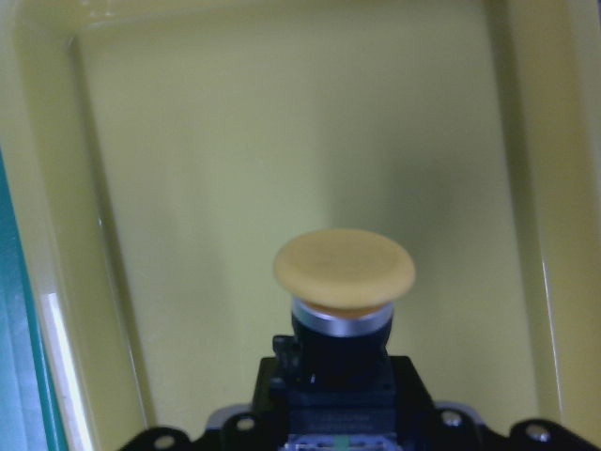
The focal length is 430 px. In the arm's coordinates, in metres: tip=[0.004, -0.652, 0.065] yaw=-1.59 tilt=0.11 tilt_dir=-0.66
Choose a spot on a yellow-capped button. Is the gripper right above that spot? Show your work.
Yellow-capped button: at (345, 268)
Where the gripper would land: (335, 385)
Error right in the picture ≈ 0.000 m
Error up in the picture ≈ 0.046 m
Picture right, in the arm's axes = (cos(yaw), sin(yaw)) = (cos(-1.59), sin(-1.59)) = (-0.019, -1.000)
Picture up, in the arm's axes = (-sin(yaw), cos(yaw)) = (1.000, -0.019)
Move = error right × picture right + error up × picture up = 0.000 × (-0.019, -1.000) + 0.046 × (1.000, -0.019) = (0.046, -0.001) m
New position = tip + move = (0.004, -0.652) + (0.046, -0.001) = (0.050, -0.653) m
Length of the move = √(0.046² + (-0.001)²) = 0.046 m
Lined up (within 0.02 m)? 0.046 ≥ 0.02, so no
